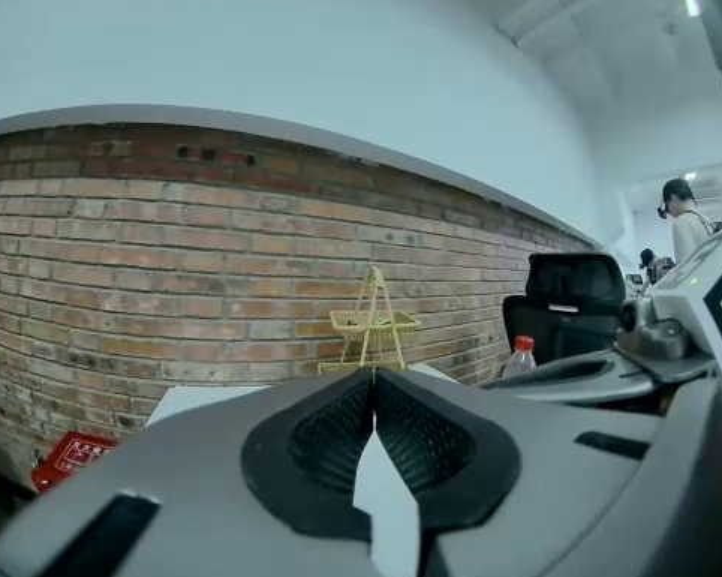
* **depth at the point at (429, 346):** 0.81 metres
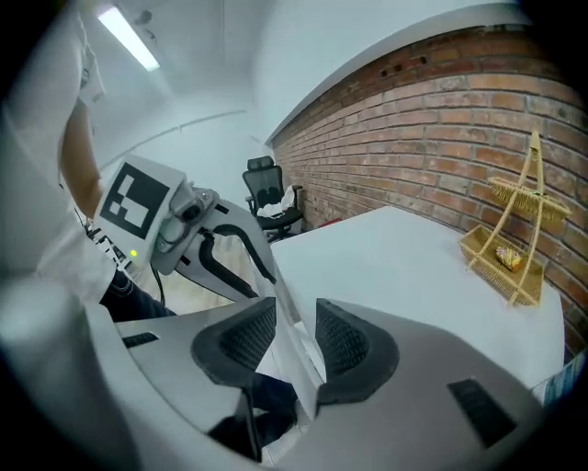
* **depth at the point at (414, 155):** 0.40 metres
